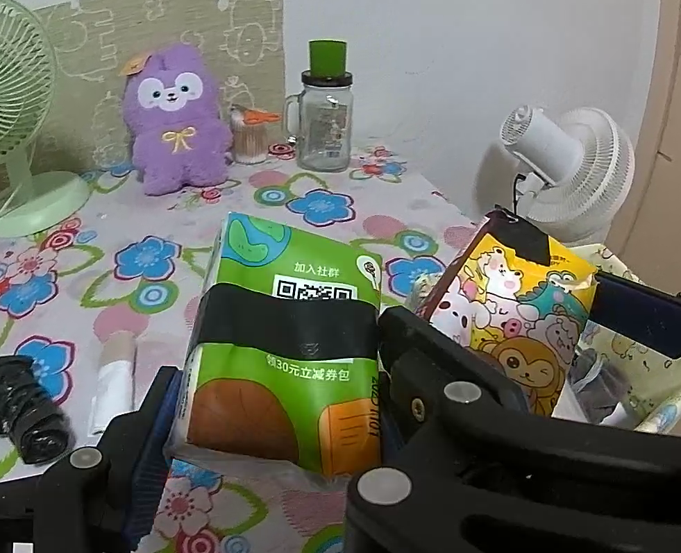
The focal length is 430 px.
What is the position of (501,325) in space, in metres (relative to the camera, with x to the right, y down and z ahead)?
(0.049, 0.015, 0.123)

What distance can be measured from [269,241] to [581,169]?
2.613 feet

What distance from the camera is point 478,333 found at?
0.393 feet

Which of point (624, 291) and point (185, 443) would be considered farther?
point (624, 291)

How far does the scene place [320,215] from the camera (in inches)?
20.24

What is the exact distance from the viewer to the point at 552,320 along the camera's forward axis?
12.4 cm

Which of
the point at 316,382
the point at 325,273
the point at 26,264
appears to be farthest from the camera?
the point at 26,264

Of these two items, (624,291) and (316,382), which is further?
(624,291)

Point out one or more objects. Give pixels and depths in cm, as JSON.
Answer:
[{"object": "purple plush", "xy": [179, 130], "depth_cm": 51.4}, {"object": "green tissue pack", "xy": [287, 345], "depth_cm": 10.6}]

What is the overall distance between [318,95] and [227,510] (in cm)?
51.1

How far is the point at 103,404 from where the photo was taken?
0.26m

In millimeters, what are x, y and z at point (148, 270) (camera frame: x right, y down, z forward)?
(-197, -6, 410)

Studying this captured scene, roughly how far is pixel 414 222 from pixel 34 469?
46.9cm

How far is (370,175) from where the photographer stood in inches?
24.18

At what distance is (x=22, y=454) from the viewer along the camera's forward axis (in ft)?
0.68

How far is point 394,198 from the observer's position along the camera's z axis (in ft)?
1.85

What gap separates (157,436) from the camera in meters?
0.08

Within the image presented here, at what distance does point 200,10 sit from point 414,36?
1.232ft
